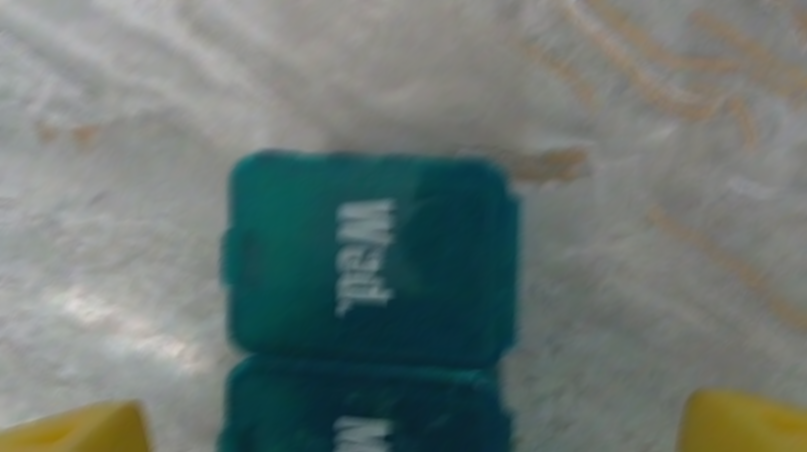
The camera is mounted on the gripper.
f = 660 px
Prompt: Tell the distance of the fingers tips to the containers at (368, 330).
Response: From the fingertips, the distance to the containers at (368, 330) comes to 1.7 centimeters.

